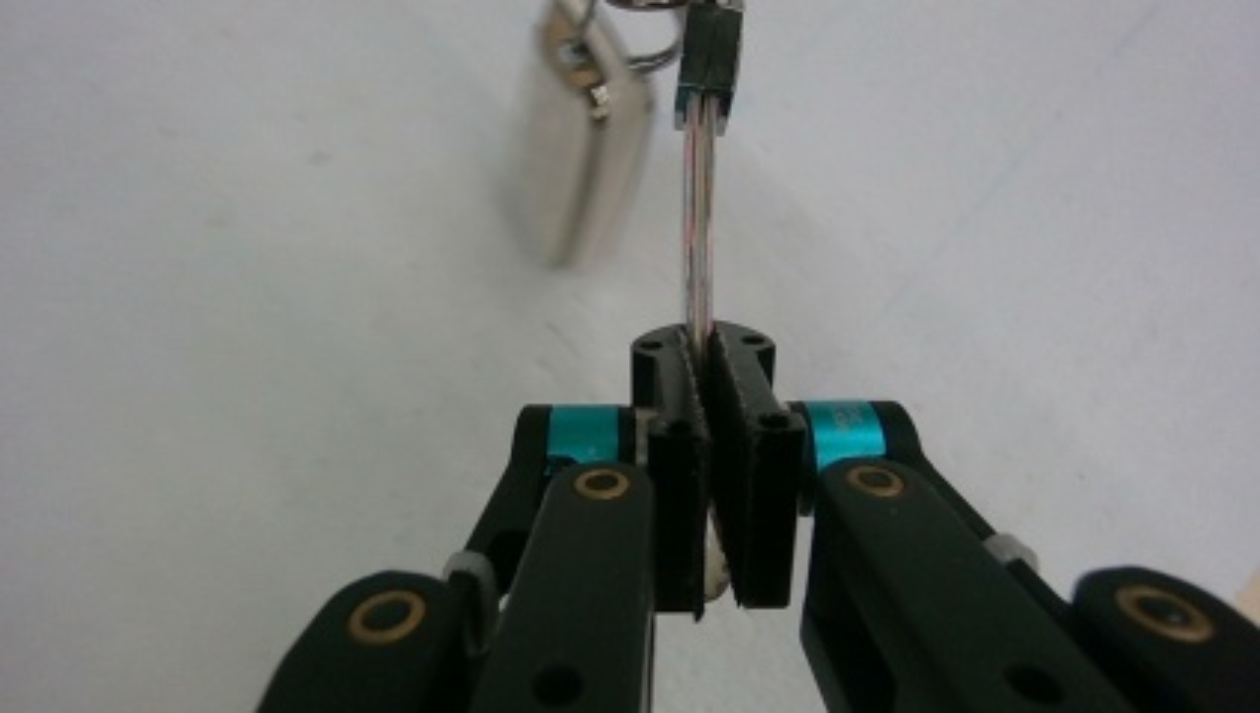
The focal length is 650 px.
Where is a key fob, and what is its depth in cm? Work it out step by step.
Position in the image: (557, 218)
Endpoints: (523, 126), (646, 144)
Span in pixels = sqrt((646 - 523)**2 + (144 - 126)**2) = 124 px
Actual span ~ 3.7 cm
Depth = focal length * actual span / span in pixels = 650 * 3.7 / 124 = 19.4 cm
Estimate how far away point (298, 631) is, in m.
0.162
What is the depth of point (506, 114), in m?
0.190
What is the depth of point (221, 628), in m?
0.162
